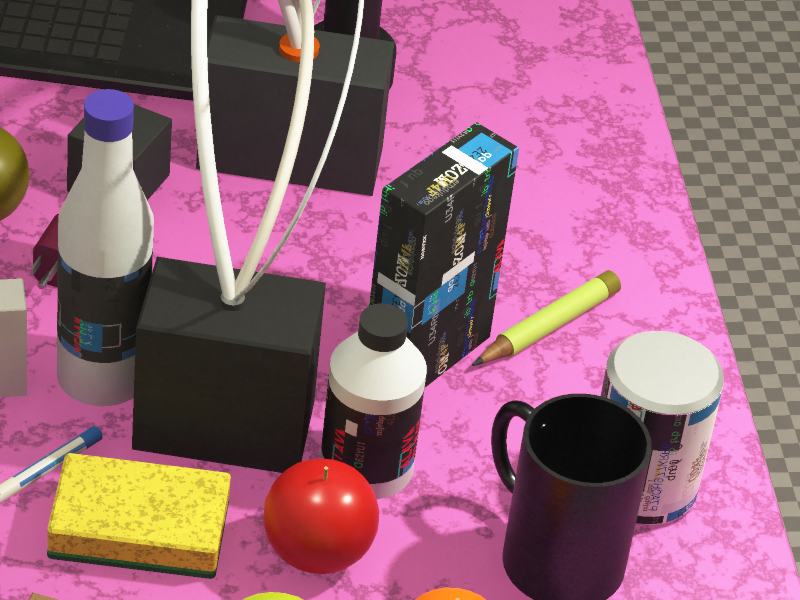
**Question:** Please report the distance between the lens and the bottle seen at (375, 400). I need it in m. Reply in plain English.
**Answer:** The range from the camera to the bottle seen at (375, 400) is 1.76 m.

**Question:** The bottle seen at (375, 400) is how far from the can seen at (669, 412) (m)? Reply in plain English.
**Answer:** The real-world distance between the can seen at (669, 412) and the bottle seen at (375, 400) is approximately 0.18 m.

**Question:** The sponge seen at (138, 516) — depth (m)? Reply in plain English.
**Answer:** The camera sees the sponge seen at (138, 516) at a depth of 1.75 m.

